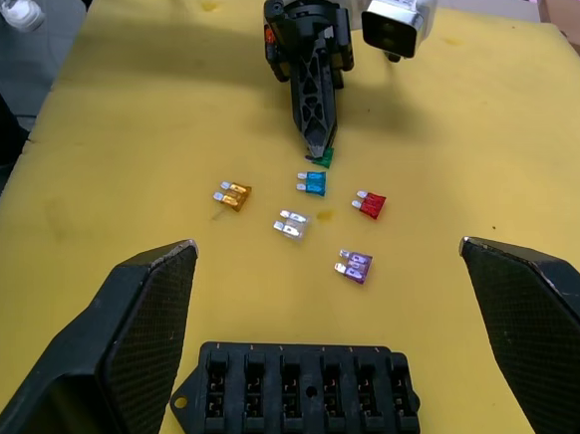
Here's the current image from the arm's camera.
Which one's nearer, the point at 114,14 or the point at 83,319? Should be the point at 83,319.
Under 0.2 meters from the camera, the point at 264,92? No
Distance from camera: which is greater, the point at 135,308 or the point at 380,199? The point at 380,199 is further.
Depth estimate for the point at 176,348, please. I'd say 0.089 meters.
For this image, determine the depth of the point at 498,231. Around 0.269 meters.
